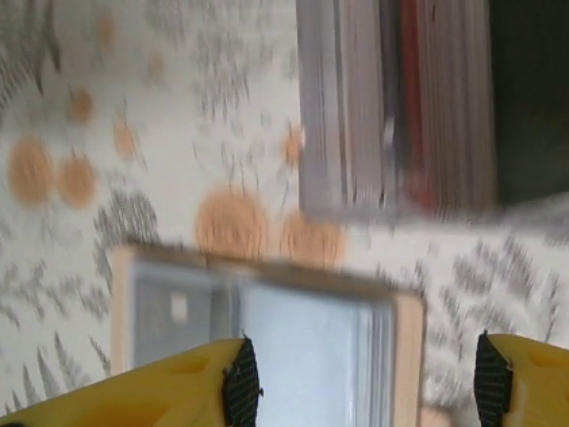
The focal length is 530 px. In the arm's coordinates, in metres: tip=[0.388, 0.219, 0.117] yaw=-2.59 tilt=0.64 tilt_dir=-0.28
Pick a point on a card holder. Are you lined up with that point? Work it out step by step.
Card holder: at (456, 65)
Where the gripper would land, going straight down: (495, 265)
Offset right in the picture ≈ 0.008 m, ignoring height (the point only appears left of the landing spot because of the viewpoint)
Offset up in the picture ≈ 0.057 m
Picture right, in the arm's axes = (cos(yaw), sin(yaw)) = (cos(-2.59), sin(-2.59)) = (-0.852, -0.524)
Picture up, in the arm's axes = (-sin(yaw), cos(yaw)) = (0.524, -0.852)
Move = offset right × picture right + offset up × picture up = 0.008 × (-0.852, -0.524) + 0.057 × (0.524, -0.852) = (0.023, -0.053) m
Goal = tip + move = (0.388, 0.219) + (0.023, -0.053) = (0.411, 0.166) m
Length of the move = √(0.023² + (-0.053)²) = 0.058 m
Lined up (within 0.02 m)? 0.058 ≥ 0.02, so no
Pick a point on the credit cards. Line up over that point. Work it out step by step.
Credit cards: at (452, 38)
Where the gripper would land, going straight down: (495, 265)
Offset right in the picture ≈ 0.007 m, ignoring height (the point only appears left of the landing spot because of the viewpoint)
Offset up in the picture ≈ 0.064 m
Picture right, in the arm's axes = (cos(yaw), sin(yaw)) = (cos(-2.59), sin(-2.59)) = (-0.852, -0.524)
Picture up, in the arm's axes = (-sin(yaw), cos(yaw)) = (0.524, -0.852)
Move = offset right × picture right + offset up × picture up = 0.007 × (-0.852, -0.524) + 0.064 × (0.524, -0.852) = (0.028, -0.058) m
Goal = tip + move = (0.388, 0.219) + (0.028, -0.058) = (0.416, 0.161) m
Length of the move = √(0.028² + (-0.058)²) = 0.064 m
Lined up before the move (within 0.02 m)? 0.064 ≥ 0.02, so no
